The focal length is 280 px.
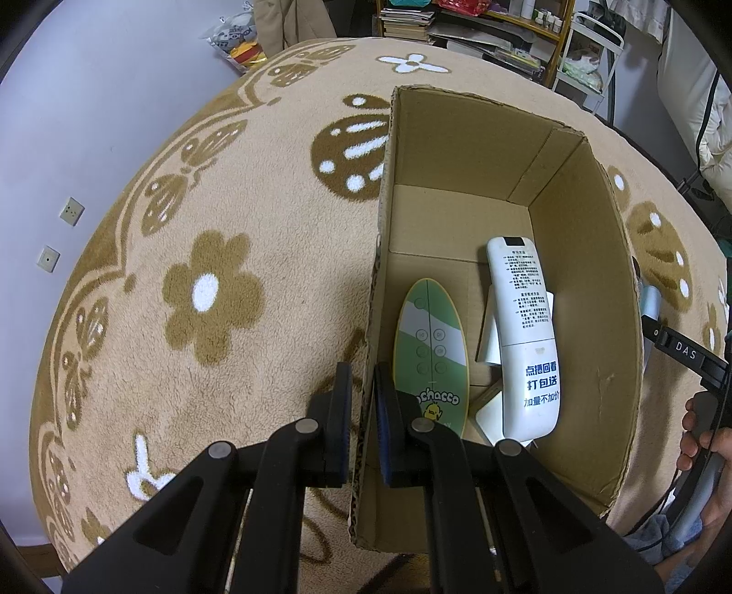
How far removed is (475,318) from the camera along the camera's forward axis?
0.202 meters

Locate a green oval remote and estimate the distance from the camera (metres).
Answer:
[429,347], 0.194 metres

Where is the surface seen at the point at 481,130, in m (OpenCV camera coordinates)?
(0.082, -0.117, 0.159)

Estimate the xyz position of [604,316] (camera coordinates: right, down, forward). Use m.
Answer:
(0.148, 0.011, 0.125)

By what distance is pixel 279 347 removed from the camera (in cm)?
20.6

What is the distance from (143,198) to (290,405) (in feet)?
1.133

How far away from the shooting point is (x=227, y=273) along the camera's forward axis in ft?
0.752

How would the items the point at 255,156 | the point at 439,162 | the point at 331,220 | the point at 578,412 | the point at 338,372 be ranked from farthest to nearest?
the point at 255,156, the point at 331,220, the point at 439,162, the point at 578,412, the point at 338,372

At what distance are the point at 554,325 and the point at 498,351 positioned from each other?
0.059m

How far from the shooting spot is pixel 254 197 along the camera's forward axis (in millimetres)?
251

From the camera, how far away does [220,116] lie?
325 mm

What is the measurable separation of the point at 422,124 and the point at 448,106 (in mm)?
24

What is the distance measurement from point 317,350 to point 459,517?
16.7 centimetres

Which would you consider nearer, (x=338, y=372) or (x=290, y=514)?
(x=290, y=514)

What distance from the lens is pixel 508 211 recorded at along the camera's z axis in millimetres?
226

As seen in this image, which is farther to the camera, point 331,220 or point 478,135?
point 331,220

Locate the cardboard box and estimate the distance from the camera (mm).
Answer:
(581,283), 151 mm

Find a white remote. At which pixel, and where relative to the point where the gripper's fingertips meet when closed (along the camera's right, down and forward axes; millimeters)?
(526, 338), offset (103, -10, 25)

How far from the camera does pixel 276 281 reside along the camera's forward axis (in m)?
0.222

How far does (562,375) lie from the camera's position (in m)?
0.161
